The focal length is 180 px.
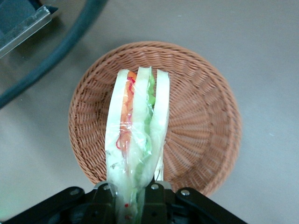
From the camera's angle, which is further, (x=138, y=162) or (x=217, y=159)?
(x=217, y=159)

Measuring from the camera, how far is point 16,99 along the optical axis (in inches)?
16.03

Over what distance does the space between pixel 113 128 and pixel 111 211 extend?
2.33 inches

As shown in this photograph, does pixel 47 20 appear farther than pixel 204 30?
No

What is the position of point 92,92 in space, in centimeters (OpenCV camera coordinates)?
(-10.7, -4.1, 33.0)

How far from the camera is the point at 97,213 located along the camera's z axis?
86 millimetres

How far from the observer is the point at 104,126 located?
0.359m

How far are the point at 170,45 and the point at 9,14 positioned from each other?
27.7cm

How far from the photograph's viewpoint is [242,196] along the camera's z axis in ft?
1.132

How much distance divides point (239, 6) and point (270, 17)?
0.052m

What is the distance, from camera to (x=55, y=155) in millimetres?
410

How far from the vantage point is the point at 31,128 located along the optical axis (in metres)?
0.411

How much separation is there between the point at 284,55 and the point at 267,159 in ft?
0.599

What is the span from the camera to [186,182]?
12.91 inches

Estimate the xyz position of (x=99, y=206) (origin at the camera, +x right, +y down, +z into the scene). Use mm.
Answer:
(-26, 46, 91)

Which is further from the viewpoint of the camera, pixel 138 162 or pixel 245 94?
pixel 245 94

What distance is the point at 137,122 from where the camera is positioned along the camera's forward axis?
13.7 cm
